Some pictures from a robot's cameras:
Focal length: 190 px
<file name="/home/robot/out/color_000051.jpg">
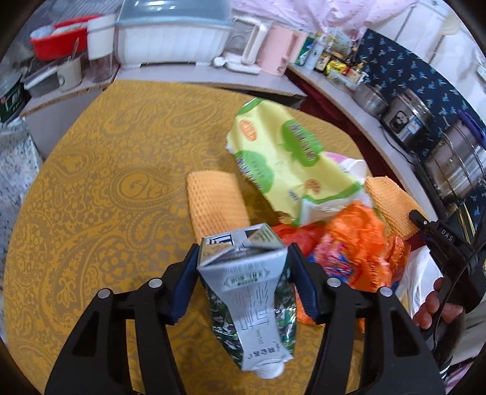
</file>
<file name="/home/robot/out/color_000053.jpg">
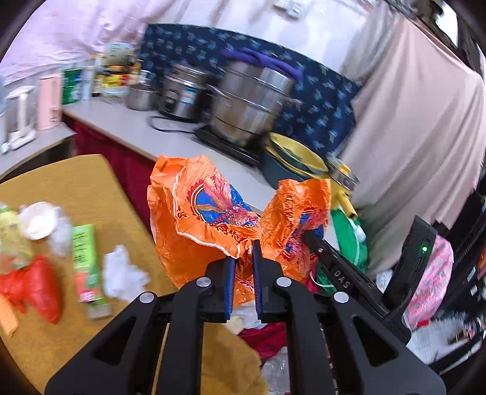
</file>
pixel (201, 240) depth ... 105 millimeters
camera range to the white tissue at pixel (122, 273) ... 222 millimeters
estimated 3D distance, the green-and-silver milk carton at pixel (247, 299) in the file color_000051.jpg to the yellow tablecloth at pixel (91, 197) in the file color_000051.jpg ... 219 millimeters
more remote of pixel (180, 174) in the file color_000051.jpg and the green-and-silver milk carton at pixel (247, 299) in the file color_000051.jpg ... pixel (180, 174) in the file color_000051.jpg
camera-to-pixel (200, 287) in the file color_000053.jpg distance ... 73 millimeters
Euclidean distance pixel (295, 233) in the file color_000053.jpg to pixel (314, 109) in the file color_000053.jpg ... 844 millimeters
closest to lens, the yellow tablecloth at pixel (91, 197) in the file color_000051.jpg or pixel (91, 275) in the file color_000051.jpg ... pixel (91, 275) in the file color_000051.jpg
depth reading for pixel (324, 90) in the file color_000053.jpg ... 784 millimeters
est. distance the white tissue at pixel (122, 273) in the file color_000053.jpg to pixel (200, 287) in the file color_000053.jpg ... 236 millimeters
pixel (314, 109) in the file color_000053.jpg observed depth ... 839 millimeters
